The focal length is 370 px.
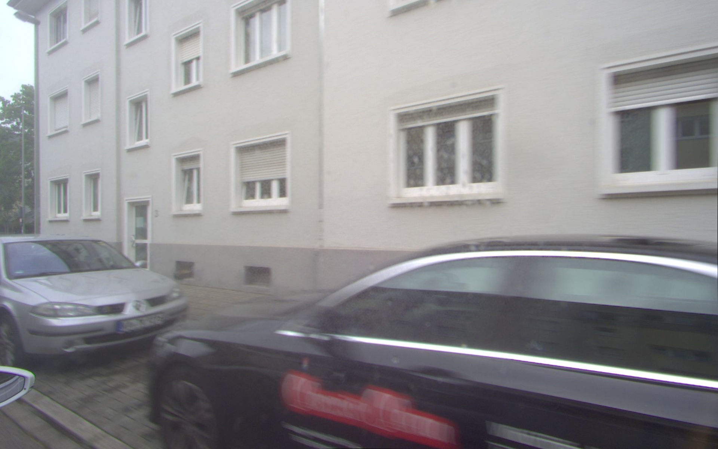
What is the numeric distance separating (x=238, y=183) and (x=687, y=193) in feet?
26.2

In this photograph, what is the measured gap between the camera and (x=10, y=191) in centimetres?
3227

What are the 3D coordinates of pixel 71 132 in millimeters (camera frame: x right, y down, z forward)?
(-10379, -3427, 13257)

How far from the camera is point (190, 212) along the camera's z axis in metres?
9.36

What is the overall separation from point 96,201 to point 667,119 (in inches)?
608

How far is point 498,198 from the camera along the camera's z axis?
205 inches

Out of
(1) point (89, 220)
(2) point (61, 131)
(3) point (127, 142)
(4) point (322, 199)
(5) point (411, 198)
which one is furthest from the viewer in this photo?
(2) point (61, 131)

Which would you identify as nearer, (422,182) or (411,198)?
(411,198)

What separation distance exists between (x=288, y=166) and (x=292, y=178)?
0.93 feet

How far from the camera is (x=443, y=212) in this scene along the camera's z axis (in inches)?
224

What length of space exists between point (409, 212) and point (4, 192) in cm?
4151

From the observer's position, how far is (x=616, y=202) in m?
4.56

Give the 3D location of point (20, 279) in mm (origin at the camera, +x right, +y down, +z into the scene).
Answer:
(-3885, 526, 4202)

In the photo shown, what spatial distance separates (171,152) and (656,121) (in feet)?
33.7

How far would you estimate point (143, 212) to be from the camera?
11.8 m

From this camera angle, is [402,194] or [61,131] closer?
[402,194]

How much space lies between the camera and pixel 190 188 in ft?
33.4

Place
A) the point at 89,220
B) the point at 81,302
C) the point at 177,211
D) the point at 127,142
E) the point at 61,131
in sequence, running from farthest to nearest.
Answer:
1. the point at 61,131
2. the point at 89,220
3. the point at 127,142
4. the point at 177,211
5. the point at 81,302

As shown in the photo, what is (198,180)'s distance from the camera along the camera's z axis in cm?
968

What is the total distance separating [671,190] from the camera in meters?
4.20

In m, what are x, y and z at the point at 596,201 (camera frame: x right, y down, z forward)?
(3.01, -0.36, 4.66)

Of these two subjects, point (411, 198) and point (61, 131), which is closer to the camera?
point (411, 198)

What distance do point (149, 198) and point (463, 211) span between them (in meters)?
9.38
